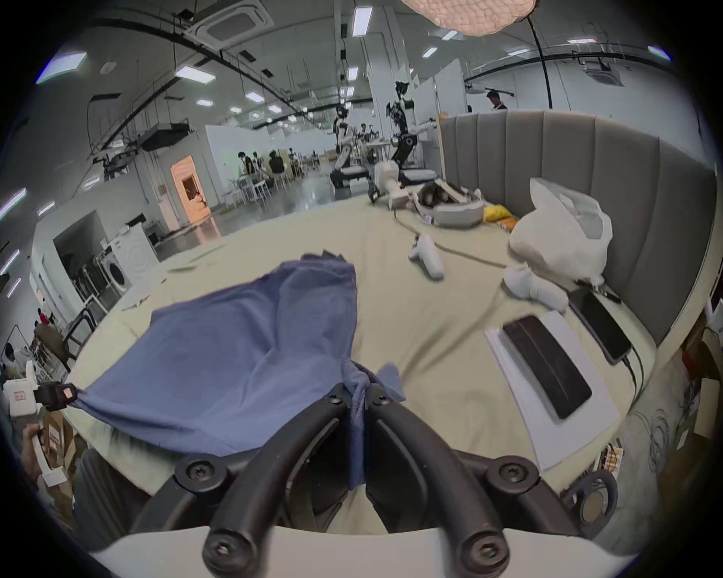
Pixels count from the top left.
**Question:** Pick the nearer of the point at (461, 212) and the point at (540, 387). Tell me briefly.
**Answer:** The point at (540, 387).

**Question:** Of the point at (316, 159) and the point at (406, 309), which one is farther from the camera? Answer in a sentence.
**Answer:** I think the point at (316, 159).

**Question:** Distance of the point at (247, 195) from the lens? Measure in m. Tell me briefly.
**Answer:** 5.321 m or so.

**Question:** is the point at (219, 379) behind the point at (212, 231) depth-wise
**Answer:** nope

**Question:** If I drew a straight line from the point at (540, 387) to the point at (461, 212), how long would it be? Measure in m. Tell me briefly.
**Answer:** roughly 0.468 m

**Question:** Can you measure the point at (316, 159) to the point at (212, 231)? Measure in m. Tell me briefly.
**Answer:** About 4.227 m, straight-line.

